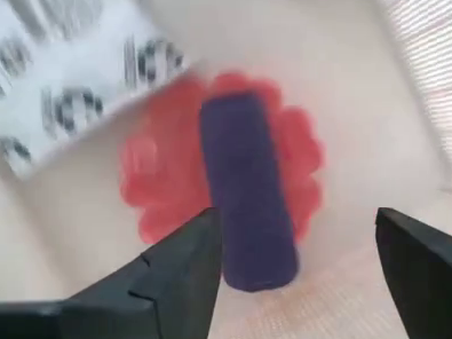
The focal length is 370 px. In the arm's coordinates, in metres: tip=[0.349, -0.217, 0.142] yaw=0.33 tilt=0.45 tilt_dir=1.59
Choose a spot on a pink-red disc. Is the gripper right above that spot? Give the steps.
Pink-red disc: pixel (153, 168)
Where the gripper would land: (262, 201)
Gap right in the image ≈ -0.064 m
Gap up in the image ≈ 0.019 m
Image right, in the arm's axes = (cos(yaw), sin(yaw)) = (cos(0.33), sin(0.33)) = (0.946, 0.324)
Image up, in the arm's axes = (-sin(yaw), cos(yaw)) = (-0.324, 0.946)
Move = gap right × image right + gap up × image up = -0.064 × (0.946, 0.324) + 0.019 × (-0.324, 0.946) = (-0.067, -0.003) m
New position = tip + move = (0.349, -0.217) + (-0.067, -0.003) = (0.282, -0.220) m
Distance to move = √((-0.067)² + (-0.003)²) = 0.067 m
Lined up (within 0.02 m)? 0.067 ≥ 0.02, so no
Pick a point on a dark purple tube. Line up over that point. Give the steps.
Dark purple tube: pixel (245, 189)
Where the gripper would land: (262, 201)
Gap right in the image ≈ -0.010 m
Gap up in the image ≈ 0.007 m
Image right, in the arm's axes = (cos(yaw), sin(yaw)) = (cos(0.33), sin(0.33)) = (0.946, 0.324)
Image up, in the arm's axes = (-sin(yaw), cos(yaw)) = (-0.324, 0.946)
Move = gap right × image right + gap up × image up = -0.010 × (0.946, 0.324) + 0.007 × (-0.324, 0.946) = (-0.012, 0.003) m
New position = tip + move = (0.349, -0.217) + (-0.012, 0.003) = (0.337, -0.214) m
Distance to move = √((-0.012)² + 0.003²) = 0.012 m
Lined up to begin with (within 0.02 m)? 0.012 < 0.02, so yes
